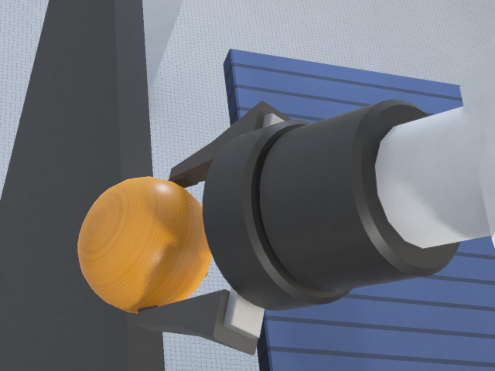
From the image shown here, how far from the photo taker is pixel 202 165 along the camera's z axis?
0.565m

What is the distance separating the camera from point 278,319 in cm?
100.0

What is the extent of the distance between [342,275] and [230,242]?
0.051 metres

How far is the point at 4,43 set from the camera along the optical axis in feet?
7.041

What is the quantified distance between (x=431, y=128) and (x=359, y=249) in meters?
0.056

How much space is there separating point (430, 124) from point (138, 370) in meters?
0.241

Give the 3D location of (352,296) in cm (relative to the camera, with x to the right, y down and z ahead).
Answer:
(9.8, 10.4, 104.3)

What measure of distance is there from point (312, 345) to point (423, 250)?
21.86 inches

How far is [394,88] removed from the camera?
1.246 metres

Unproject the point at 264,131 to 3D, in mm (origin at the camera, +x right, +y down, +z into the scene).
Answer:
(7, -24, 491)

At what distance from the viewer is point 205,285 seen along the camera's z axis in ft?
6.372

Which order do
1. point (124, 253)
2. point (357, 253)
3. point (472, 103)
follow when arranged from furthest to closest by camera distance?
point (124, 253) → point (357, 253) → point (472, 103)

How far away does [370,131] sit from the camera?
17.42 inches

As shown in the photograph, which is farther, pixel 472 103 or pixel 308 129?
pixel 308 129

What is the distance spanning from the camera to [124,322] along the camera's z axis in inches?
24.30

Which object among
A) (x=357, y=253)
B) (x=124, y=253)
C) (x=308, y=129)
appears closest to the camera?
(x=357, y=253)

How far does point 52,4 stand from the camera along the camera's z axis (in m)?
1.107

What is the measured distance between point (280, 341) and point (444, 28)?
1757 mm

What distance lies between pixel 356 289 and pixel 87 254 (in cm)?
53.0

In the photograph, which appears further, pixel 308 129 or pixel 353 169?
pixel 308 129

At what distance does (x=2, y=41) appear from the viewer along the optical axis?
2.149 meters

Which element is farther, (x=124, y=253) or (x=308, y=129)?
(x=124, y=253)

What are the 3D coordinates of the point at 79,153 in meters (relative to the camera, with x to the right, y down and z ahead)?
(-0.126, -0.024, 0.836)
